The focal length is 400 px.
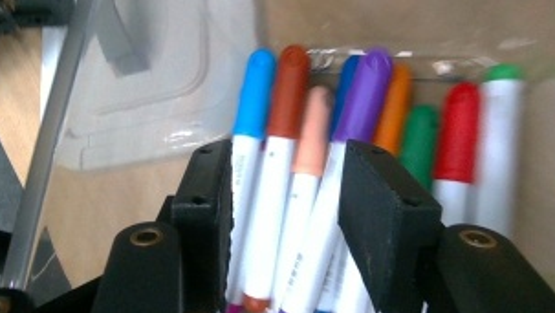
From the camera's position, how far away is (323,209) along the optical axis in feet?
0.635

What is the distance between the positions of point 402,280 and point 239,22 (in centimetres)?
20.3

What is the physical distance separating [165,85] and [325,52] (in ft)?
0.334

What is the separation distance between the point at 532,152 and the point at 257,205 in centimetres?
13.0

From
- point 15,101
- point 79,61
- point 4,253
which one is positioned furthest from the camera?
point 4,253

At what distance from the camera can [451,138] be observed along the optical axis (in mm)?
185

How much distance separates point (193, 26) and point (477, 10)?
0.530 feet

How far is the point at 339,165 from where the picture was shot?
197mm

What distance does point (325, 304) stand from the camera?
0.189 metres

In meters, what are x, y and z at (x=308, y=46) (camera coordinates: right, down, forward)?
(0.018, -0.064, 0.234)

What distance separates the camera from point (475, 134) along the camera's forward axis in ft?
0.604

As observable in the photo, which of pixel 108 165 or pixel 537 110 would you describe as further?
pixel 108 165

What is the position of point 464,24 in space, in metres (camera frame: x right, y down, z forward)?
(0.096, -0.068, 0.212)

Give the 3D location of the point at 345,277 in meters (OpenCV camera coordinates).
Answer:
(0.031, 0.056, 0.188)

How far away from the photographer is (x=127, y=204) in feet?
0.823

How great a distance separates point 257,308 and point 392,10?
0.174 meters

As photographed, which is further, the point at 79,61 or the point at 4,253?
the point at 4,253

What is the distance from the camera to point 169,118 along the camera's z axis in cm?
24.7

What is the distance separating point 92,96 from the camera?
0.877ft

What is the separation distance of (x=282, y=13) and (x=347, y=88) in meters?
0.075

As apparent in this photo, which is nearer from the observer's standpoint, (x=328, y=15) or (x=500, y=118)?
(x=500, y=118)

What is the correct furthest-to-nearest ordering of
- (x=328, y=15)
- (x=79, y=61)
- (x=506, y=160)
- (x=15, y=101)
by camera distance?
(x=15, y=101)
(x=328, y=15)
(x=506, y=160)
(x=79, y=61)

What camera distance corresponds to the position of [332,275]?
190mm
